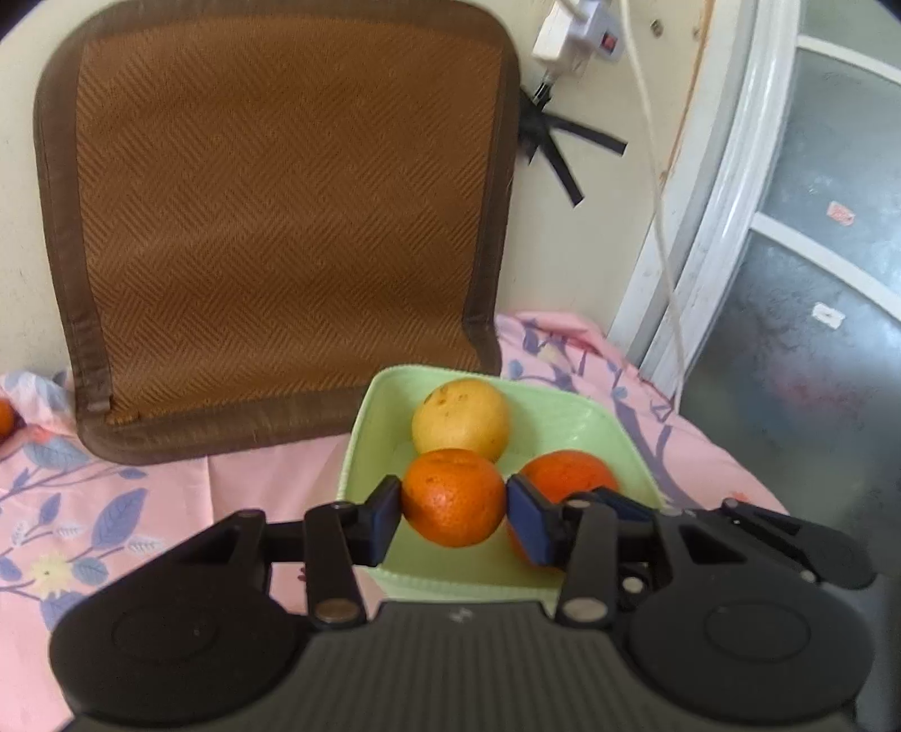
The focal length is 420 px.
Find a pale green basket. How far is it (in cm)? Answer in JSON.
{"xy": [613, 436], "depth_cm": 27.8}
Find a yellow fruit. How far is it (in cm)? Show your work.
Pixel: (460, 420)
Opposite edges: (414, 412), (510, 424)
Size in pixels = √((510 − 414)² + (424 − 412)²) = 97 px
True size ≈ 6.0 cm
Depth = focal length × true size / size in pixels = 420 × 6.0 / 97 = 26.0 cm
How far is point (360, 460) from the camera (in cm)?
21.1
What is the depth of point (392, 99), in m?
0.249
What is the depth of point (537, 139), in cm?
34.3
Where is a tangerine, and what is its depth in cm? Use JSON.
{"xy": [453, 498], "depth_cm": 13.7}
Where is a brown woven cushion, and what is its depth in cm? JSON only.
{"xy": [281, 214], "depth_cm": 26.2}
